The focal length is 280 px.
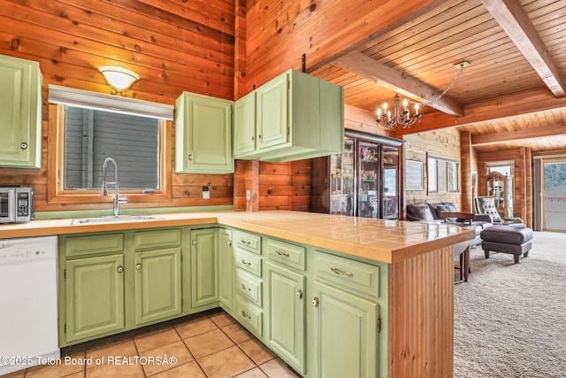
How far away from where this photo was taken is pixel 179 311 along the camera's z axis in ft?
7.79

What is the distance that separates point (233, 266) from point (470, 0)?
116 inches

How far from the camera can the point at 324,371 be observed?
4.84 feet

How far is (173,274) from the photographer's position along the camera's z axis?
2.34m

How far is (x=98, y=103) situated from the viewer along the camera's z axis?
252cm

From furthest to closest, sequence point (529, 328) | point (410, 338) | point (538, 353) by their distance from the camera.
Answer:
point (529, 328) → point (538, 353) → point (410, 338)

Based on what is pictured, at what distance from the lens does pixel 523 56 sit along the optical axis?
3.13 m

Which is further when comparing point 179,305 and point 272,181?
point 272,181

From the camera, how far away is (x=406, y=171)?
596cm

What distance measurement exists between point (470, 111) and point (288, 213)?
423 centimetres

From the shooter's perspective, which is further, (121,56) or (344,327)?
(121,56)

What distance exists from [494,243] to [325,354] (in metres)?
4.52

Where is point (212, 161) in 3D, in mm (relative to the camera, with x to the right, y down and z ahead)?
(-721, -281, 2842)

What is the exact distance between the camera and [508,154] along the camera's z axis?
8492 millimetres

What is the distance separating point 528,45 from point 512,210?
7395 millimetres

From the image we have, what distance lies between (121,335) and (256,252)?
131 cm

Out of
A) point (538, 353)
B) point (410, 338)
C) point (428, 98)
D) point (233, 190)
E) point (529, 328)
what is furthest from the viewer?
point (428, 98)

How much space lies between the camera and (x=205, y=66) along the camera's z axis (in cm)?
316

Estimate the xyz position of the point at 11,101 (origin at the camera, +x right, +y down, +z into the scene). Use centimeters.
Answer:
(-193, -62, 196)

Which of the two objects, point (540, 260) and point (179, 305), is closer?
point (179, 305)

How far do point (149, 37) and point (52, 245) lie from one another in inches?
85.8

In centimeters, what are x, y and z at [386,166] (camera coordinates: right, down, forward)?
(163, -35, 438)

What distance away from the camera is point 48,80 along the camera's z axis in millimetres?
2363
